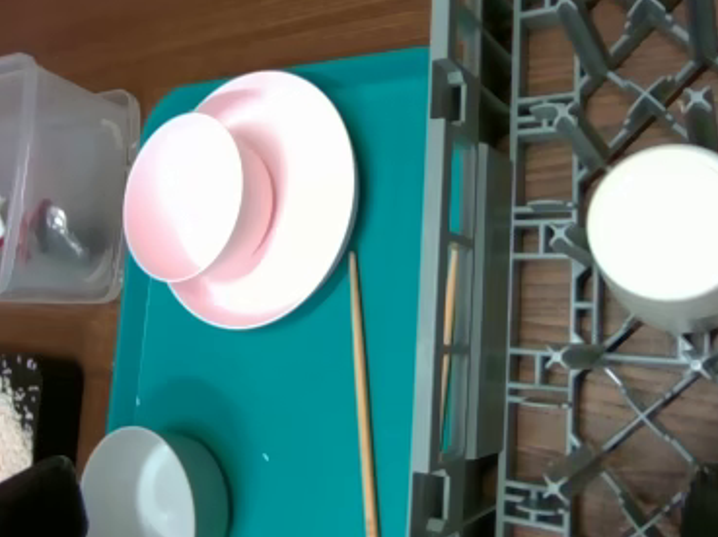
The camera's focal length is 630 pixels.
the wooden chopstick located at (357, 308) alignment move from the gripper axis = 1.7 centimeters left; 12.6 centimeters down
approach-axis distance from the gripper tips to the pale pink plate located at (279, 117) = 38.7 centimeters
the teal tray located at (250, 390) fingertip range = 37.2 centimeters
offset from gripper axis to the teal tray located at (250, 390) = 9.5 centimeters left; 19.8 centimeters down
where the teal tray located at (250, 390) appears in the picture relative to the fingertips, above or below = Above
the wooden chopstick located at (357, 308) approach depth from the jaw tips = 28.9 centimeters
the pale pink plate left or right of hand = Left
